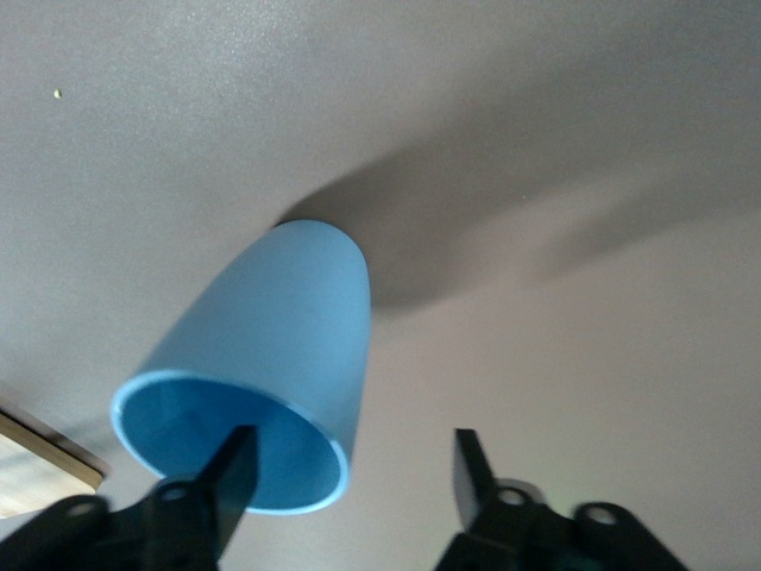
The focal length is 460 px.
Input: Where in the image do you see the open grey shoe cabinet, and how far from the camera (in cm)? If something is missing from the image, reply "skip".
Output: skip
Input: By how much, and which way, is the cup located at (281, 346) off to the side of the gripper, in cm? If something is missing from the image, reply "skip".
Output: 2.0 left
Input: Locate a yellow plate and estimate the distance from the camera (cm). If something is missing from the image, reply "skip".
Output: skip
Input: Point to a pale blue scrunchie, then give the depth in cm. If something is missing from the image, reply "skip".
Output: skip
